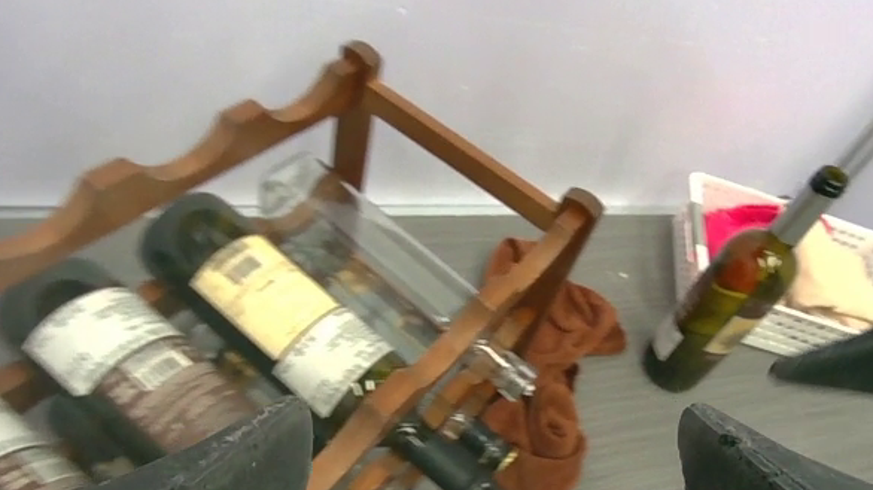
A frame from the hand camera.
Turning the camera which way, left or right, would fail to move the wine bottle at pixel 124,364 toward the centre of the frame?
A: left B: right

B: right

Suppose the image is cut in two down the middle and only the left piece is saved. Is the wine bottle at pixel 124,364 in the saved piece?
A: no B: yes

B: yes

